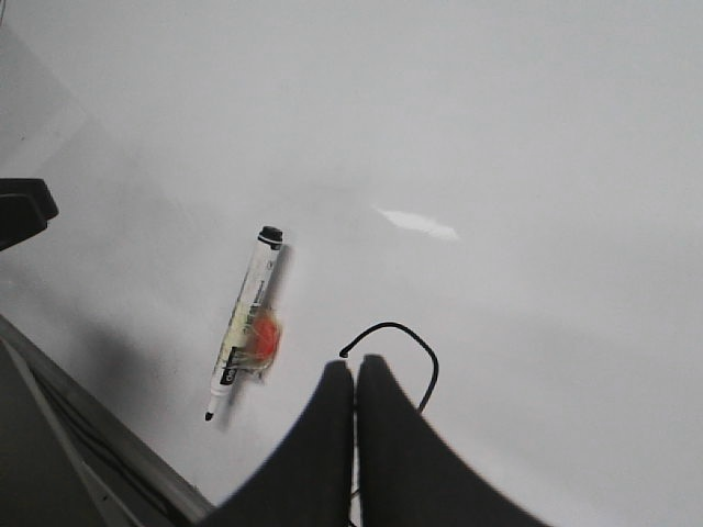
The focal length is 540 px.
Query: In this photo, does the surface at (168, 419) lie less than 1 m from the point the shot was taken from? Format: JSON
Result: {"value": true}
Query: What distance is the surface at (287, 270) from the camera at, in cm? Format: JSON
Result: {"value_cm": 35.4}
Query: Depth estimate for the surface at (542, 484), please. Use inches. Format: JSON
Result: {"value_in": 9.6}
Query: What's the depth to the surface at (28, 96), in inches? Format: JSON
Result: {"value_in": 24.8}
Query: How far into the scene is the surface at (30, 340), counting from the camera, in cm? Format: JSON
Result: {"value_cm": 58.3}
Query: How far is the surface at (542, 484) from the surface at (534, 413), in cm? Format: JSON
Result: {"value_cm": 3.1}
